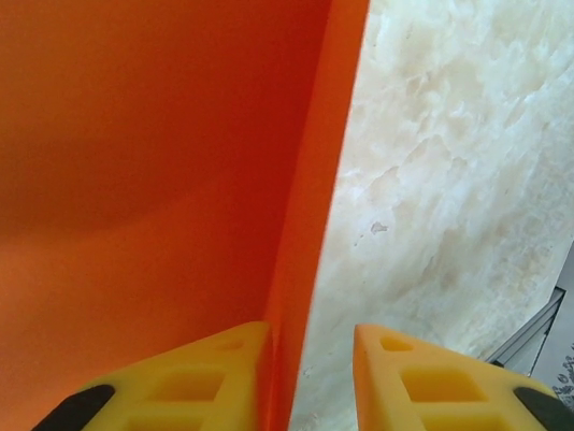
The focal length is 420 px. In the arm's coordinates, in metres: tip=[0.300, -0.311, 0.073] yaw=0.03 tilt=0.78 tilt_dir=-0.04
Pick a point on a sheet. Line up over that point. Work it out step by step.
Sheet: pixel (135, 141)
Going straight down, the gripper lands at: (195, 245)
Offset right in the picture ≈ -0.010 m
Offset up in the picture ≈ 0.034 m
Picture right, in the arm's axes = (cos(yaw), sin(yaw)) = (cos(0.03), sin(0.03)) = (1.000, 0.030)
Picture up, in the arm's axes = (-sin(yaw), cos(yaw)) = (-0.030, 1.000)
Move = offset right × picture right + offset up × picture up = -0.010 × (1.000, 0.030) + 0.034 × (-0.030, 1.000) = (-0.011, 0.034) m
Target = tip + move = (0.300, -0.311) + (-0.011, 0.034) = (0.289, -0.277) m
Length of the move = √((-0.011)² + 0.034²) = 0.036 m
Already lined up (within 0.02 m)? 0.036 ≥ 0.02, so no
